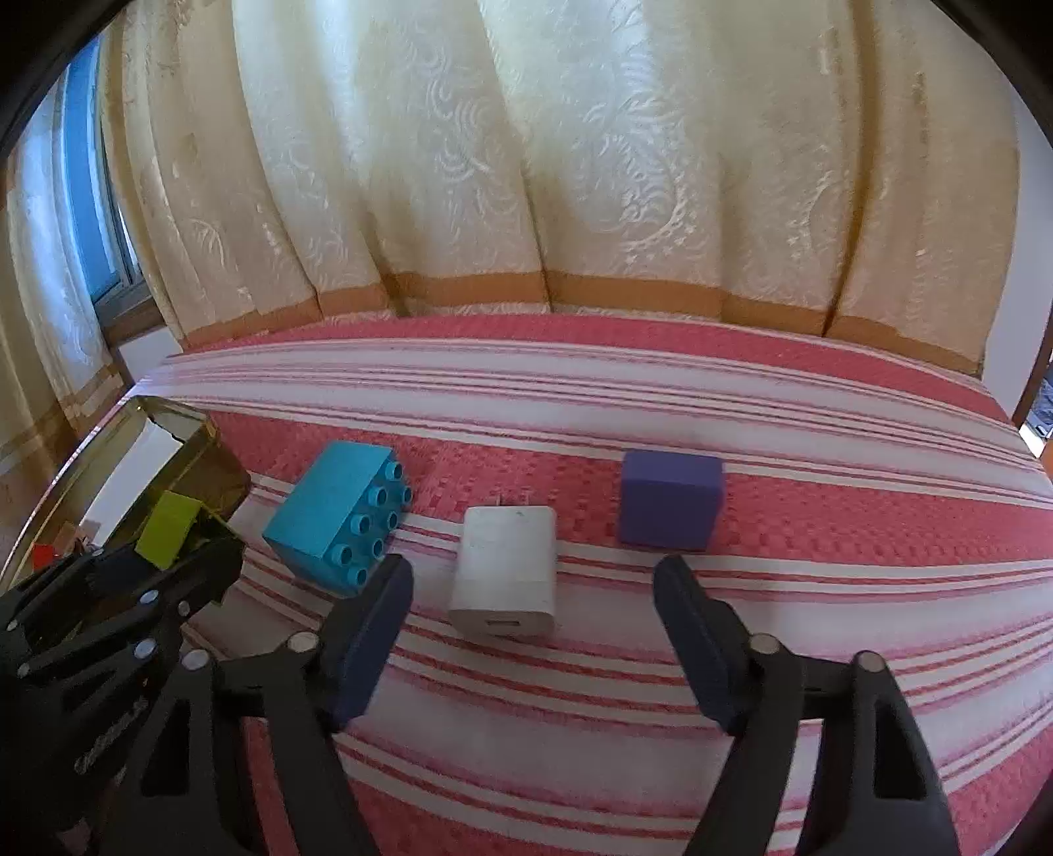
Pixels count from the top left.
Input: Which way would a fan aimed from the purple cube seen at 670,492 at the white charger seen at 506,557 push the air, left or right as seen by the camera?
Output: left
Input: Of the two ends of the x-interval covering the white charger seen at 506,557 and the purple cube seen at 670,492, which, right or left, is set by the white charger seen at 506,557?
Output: left
